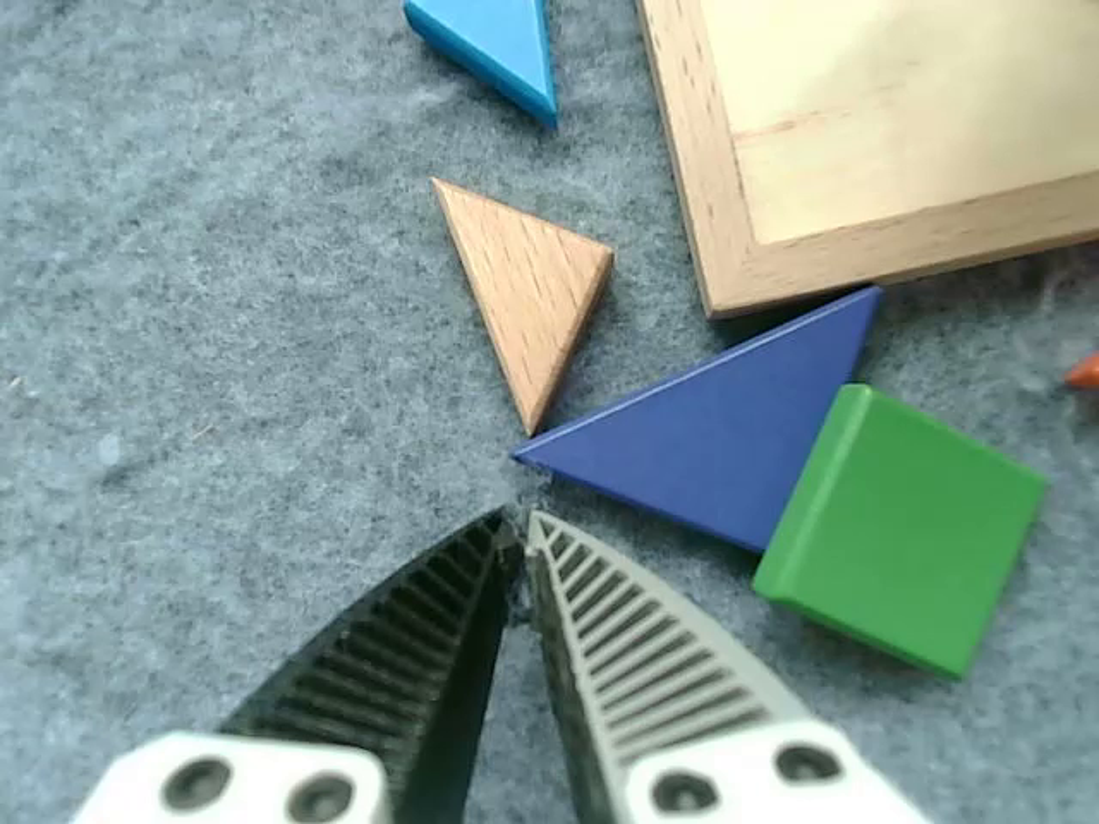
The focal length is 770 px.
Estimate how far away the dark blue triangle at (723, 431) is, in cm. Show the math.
Real span ≈ 2.9 cm
Endpoints: (695, 369), (771, 535)
Span in the image = sqrt((771 - 695)^2 + (535 - 369)^2) = 183 px
Depth = focal length * real span / span in the image = 770 * 2.9 / 183 = 12.2 cm
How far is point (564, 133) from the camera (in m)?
0.141
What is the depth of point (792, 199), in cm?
13.1
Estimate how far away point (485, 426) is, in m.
0.139
